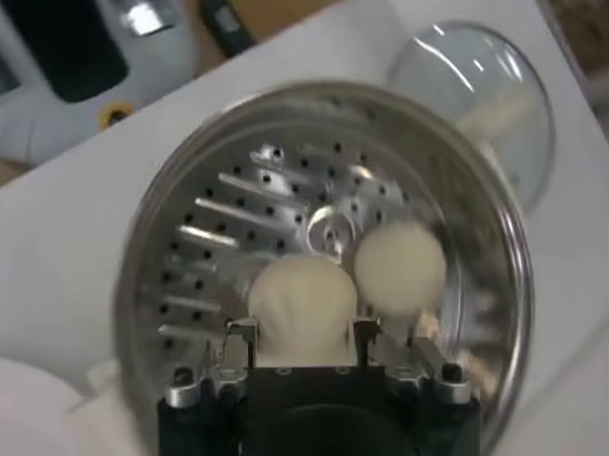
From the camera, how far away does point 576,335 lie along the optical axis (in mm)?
621

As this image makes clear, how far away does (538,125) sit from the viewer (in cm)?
63.0

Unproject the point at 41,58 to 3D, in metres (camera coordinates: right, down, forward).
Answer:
(-0.537, -0.346, 0.806)

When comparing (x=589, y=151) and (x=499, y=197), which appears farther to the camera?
(x=589, y=151)

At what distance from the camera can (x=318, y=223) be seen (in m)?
0.342

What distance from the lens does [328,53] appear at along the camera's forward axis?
0.519m

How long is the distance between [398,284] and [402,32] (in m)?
0.391

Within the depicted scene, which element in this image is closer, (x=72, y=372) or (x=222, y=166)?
(x=222, y=166)

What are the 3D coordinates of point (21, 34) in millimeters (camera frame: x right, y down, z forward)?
(-570, -391, 794)

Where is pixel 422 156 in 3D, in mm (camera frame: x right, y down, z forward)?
(93, -57, 331)

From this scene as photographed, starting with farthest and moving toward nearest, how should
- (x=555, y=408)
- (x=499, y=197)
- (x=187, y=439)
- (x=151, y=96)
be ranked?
(x=151, y=96) → (x=555, y=408) → (x=499, y=197) → (x=187, y=439)

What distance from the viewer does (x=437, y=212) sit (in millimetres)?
367

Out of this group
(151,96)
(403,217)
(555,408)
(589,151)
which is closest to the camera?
(403,217)

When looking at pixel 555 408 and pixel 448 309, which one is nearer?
pixel 448 309

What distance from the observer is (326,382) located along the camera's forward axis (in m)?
0.155

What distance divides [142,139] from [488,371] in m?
0.397

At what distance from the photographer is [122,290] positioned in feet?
0.771

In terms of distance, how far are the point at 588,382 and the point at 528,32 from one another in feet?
1.713

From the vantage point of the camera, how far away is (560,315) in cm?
61.4

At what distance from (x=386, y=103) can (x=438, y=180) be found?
88 millimetres

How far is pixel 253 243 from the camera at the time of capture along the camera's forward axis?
0.324 metres

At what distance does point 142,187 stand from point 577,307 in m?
0.637

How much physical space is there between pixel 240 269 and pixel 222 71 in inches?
10.47
